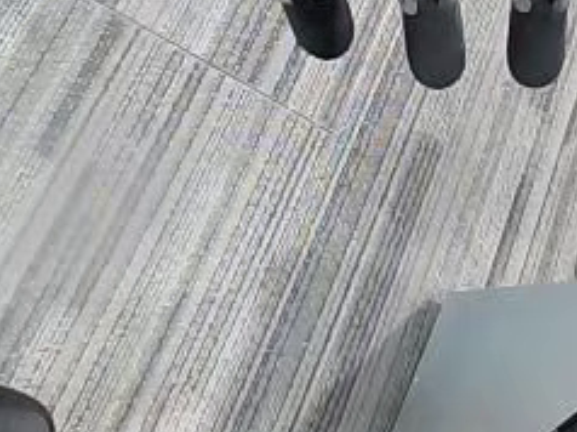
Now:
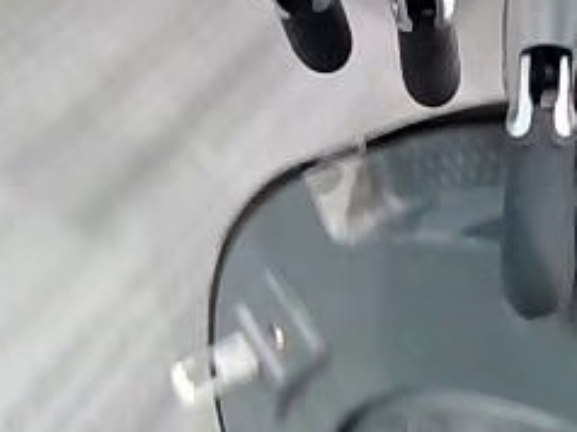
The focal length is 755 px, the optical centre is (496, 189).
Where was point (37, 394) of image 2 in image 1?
out of view
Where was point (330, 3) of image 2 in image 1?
on the gripper
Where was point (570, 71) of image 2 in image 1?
moved
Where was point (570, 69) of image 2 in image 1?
moved
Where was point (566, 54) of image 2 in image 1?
moved
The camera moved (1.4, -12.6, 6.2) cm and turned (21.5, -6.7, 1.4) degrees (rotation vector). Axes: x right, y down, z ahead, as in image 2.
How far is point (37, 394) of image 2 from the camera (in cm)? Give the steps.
Match in image 1: out of view, so can't triangulate
Estimated depth ≈ 54.7 cm
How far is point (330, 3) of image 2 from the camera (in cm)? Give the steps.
Match in image 1: it moves with the camera, so can't triangulate
Estimated depth ≈ 14.9 cm
